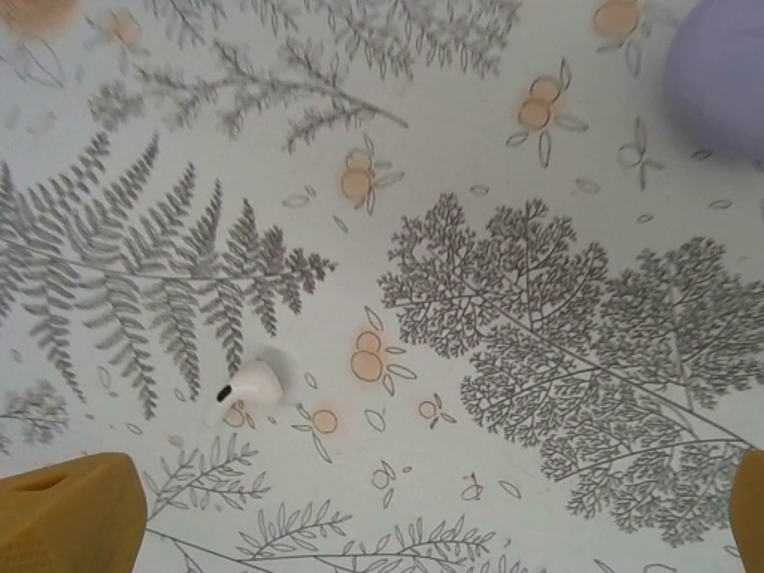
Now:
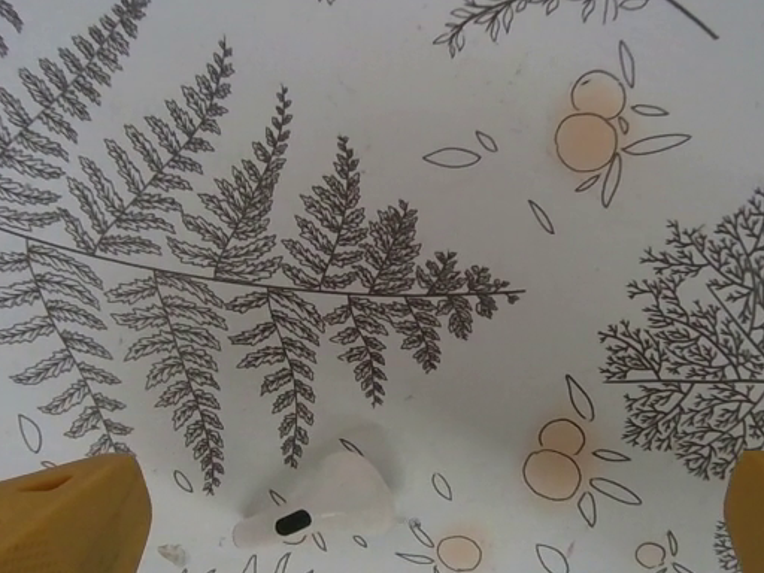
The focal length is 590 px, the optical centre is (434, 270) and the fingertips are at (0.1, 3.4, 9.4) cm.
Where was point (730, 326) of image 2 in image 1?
[443, 267]
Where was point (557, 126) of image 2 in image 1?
[341, 178]
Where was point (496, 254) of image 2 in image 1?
[321, 246]
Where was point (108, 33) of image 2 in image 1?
[140, 166]
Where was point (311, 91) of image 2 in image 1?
[230, 180]
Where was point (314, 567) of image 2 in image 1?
[249, 440]
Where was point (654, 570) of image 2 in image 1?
[431, 419]
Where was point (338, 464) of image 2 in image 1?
[256, 373]
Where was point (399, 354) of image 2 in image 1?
[281, 306]
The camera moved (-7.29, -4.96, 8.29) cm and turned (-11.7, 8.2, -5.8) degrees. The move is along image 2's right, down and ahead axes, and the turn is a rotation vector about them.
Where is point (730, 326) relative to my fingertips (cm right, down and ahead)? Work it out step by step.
Match in image 1: (443, 267)
Lens distortion: small
Corrected for the turn = (443, 267) rotated by (11.7, -8.2, 5.8) degrees = (364, 141)
Parallax in x = 364 − 730 = -366 px
Pixels from centre = 364 − 434 = -70 px
Depth = (focal length × move right − pixels from centre × move ahead) ÷ parallax = (590 × (-7.29) − (-70) × 8.29) ÷ (-366) = (-4301.1 − (-580.3)) ÷ (-366) = -3720.8 ÷ (-366) = 10.2 cm
Right of the camera = (x − centre x) × depth ÷ focal length = (730 − 434) × 10.2 ÷ 590 = 5.1 cm
Down from the camera = (y − centre y) × depth ÷ focal length = (326 − 270) × 10.2 ÷ 590 = 1.0 cm
From the fingertips = (right, down, depth) − fingertips = (5.1, 1.0, 10.2) − (0.1, 3.4, 9.4) = (5.0, -2.4, 0.8) cm
Between the fingers? no
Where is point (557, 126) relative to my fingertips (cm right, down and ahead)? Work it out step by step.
Match in image 1: (341, 178)
Lens distortion: small
Corrected for the turn = (341, 178) rotated by (11.7, -8.2, 5.8) degrees = (261, 29)
Parallax in x = 261 − 557 = -296 px
Pixels from centre = 261 − 434 = -173 px
Depth = (focal length × move right − pixels from centre × move ahead) ÷ parallax = (590 × (-7.29) − (-173) × 8.29) ÷ (-296) = (-4301.1 − (-1434.17)) ÷ (-296) = -2866.93 ÷ (-296) = 9.7 cm
Right of the camera = (x − centre x) × depth ÷ focal length = (557 − 434) × 9.7 ÷ 590 = 2.0 cm
Down from the camera = (y − centre y) × depth ÷ focal length = (126 − 270) × 9.7 ÷ 590 = -2.4 cm
From the fingertips = (right, down, depth) − fingertips = (2.0, -2.4, 9.7) − (0.1, 3.4, 9.4) = (1.9, -5.8, 0.3) cm
Between the fingers? no
